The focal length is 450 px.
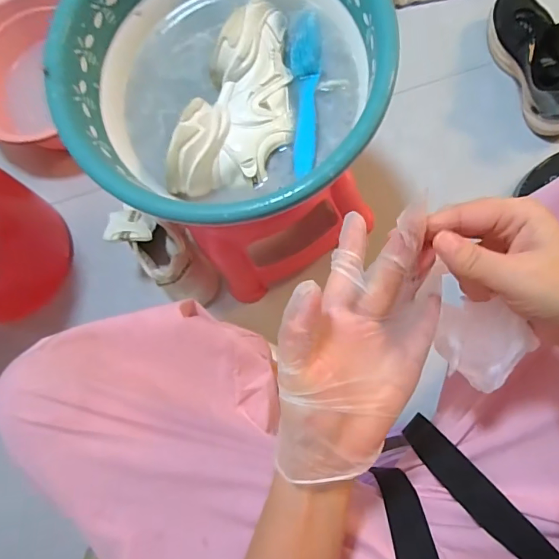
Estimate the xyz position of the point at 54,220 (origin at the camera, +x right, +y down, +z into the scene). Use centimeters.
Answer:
(-41.9, -10.6, 93.0)

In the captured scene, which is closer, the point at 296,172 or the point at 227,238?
the point at 296,172

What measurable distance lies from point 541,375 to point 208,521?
11.58 inches

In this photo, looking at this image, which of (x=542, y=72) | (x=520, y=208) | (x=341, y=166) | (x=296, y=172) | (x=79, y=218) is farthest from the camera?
(x=79, y=218)

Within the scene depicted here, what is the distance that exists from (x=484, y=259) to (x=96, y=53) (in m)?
0.538

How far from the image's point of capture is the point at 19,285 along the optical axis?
80.4 cm

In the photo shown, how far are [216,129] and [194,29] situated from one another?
7.31 inches

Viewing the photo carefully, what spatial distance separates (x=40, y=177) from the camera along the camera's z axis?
1.039 metres

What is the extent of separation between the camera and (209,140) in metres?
0.536

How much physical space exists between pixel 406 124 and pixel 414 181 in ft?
0.366

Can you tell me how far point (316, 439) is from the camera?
25.7 cm

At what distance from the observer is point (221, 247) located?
2.233 ft

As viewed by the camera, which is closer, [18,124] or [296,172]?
[296,172]

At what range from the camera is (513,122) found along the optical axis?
80.9cm

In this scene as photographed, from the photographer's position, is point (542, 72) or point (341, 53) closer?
point (341, 53)

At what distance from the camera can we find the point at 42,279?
2.743ft

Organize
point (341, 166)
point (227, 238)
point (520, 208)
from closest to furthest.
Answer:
point (520, 208), point (341, 166), point (227, 238)

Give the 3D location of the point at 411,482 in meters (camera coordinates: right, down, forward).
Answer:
(0.121, 0.187, 0.379)

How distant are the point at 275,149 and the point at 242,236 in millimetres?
158

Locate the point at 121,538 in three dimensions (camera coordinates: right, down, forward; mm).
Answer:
(-122, 206, 353)

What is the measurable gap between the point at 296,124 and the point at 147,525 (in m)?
0.452

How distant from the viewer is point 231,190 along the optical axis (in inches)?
21.90

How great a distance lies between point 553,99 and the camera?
0.736 meters
